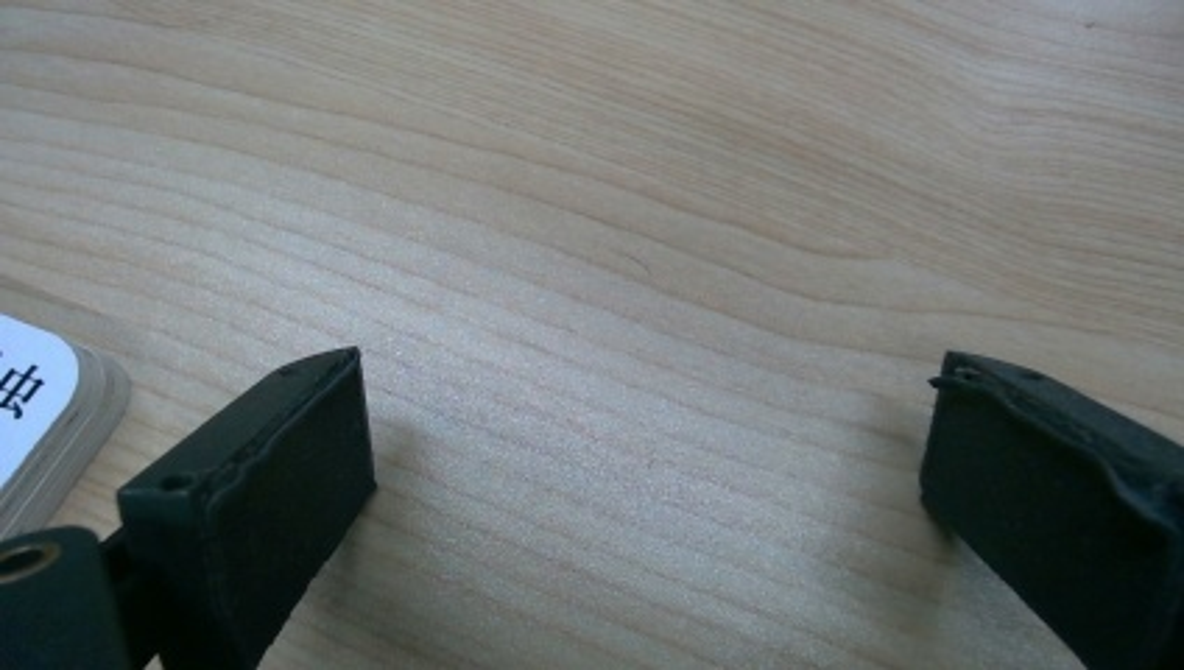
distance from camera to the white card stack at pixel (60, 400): 9.3 cm
